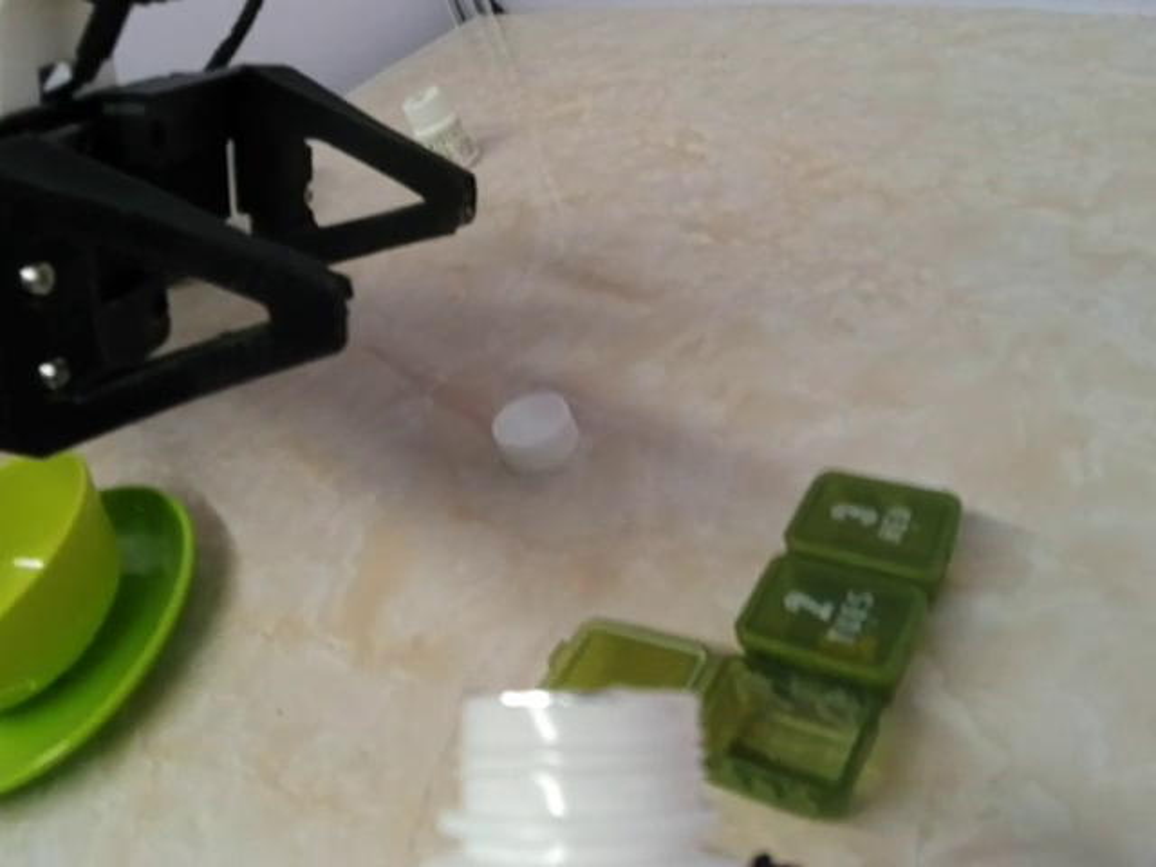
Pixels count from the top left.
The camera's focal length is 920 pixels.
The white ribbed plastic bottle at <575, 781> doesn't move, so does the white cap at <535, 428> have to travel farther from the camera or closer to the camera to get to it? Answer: closer
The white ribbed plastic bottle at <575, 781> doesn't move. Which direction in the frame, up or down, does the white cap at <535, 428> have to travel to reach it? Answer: down
